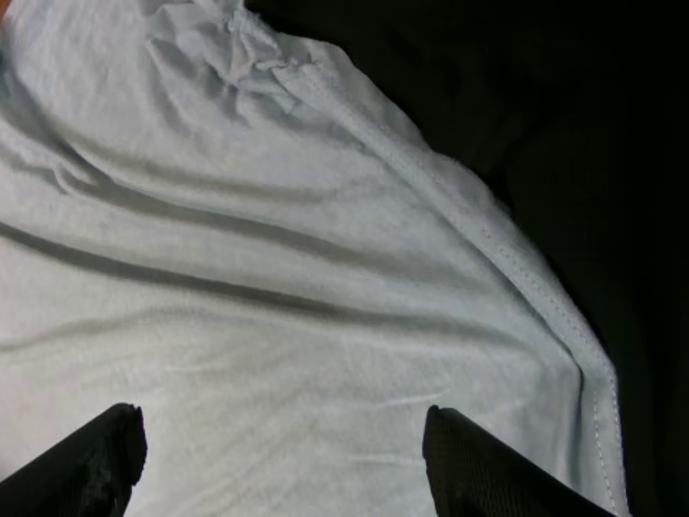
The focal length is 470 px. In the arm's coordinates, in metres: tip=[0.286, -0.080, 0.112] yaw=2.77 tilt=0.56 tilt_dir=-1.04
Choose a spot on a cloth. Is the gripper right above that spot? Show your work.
Cloth: pixel (155, 224)
Where the gripper would land: (410, 314)
Gap right in the image ≈ -0.146 m
Gap up in the image ≈ 0.038 m
Image right, in the arm's axes = (cos(yaw), sin(yaw)) = (cos(2.77), sin(2.77)) = (-0.932, 0.363)
Image up, in the arm's axes = (-sin(yaw), cos(yaw)) = (-0.363, -0.932)
Move = gap right · image right + gap up · image up = -0.146 · (-0.932, 0.363) + 0.038 · (-0.363, -0.932) = (0.122, -0.088) m
New position = tip + move = (0.286, -0.080) + (0.122, -0.088) = (0.408, -0.168) m
Length of the move = √(0.122² + (-0.088)²) = 0.150 m
Lined up (within 0.02 m)? 0.150 ≥ 0.02, so no
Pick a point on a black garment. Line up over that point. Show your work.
Black garment: pixel (577, 98)
Where the gripper would land: (410, 314)
Gap right in the image ≈ 0.056 m
Gap up in the image ≈ 0.082 m
Image right, in the arm's axes = (cos(yaw), sin(yaw)) = (cos(2.77), sin(2.77)) = (-0.932, 0.363)
Image up, in the arm's axes = (-sin(yaw), cos(yaw)) = (-0.363, -0.932)
Move = gap right · image right + gap up · image up = 0.056 · (-0.932, 0.363) + 0.082 · (-0.363, -0.932) = (-0.082, -0.056) m
New position = tip + move = (0.286, -0.080) + (-0.082, -0.056) = (0.204, -0.136) m
Length of the move = √((-0.082)² + (-0.056)²) = 0.099 m
Already lined up (within 0.02 m)? 0.099 ≥ 0.02, so no
